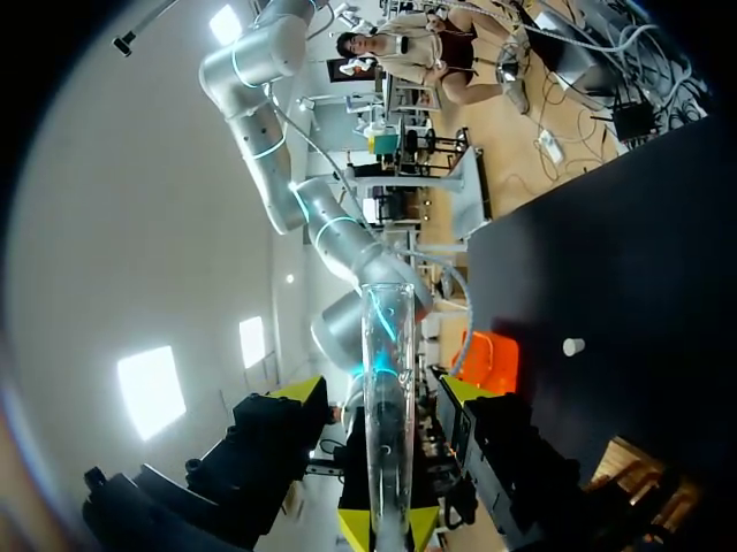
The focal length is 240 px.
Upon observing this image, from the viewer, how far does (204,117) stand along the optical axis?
1.500m

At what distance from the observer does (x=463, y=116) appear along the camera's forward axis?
2.070 meters

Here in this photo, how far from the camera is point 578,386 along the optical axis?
222 millimetres

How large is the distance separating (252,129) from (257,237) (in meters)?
3.232

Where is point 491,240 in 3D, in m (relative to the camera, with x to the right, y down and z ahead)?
(0.243, -0.104, 0.494)

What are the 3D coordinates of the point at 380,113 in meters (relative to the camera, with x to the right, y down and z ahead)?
(-0.006, -3.167, 3.605)

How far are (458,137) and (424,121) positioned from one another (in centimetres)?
171.7

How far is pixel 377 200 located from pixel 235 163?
2.985 m

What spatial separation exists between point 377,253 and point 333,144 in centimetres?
559.2

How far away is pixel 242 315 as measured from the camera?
8.849 ft

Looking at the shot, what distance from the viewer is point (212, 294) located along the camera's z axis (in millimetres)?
2076

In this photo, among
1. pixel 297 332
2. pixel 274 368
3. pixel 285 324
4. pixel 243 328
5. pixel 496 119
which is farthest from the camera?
pixel 297 332

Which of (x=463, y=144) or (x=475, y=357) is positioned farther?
(x=463, y=144)

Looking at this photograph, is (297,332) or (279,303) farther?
(297,332)

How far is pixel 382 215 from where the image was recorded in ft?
15.427

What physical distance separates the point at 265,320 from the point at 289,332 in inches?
31.82

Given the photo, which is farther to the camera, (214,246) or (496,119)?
(214,246)

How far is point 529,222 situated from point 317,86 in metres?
6.117

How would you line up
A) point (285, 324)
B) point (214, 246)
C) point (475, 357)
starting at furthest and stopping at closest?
point (285, 324), point (214, 246), point (475, 357)

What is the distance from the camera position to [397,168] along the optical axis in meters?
2.334

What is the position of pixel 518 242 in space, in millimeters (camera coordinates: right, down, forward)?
(247, -82, 384)

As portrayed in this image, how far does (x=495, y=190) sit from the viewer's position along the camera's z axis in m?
1.720

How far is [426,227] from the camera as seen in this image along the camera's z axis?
412.3 cm
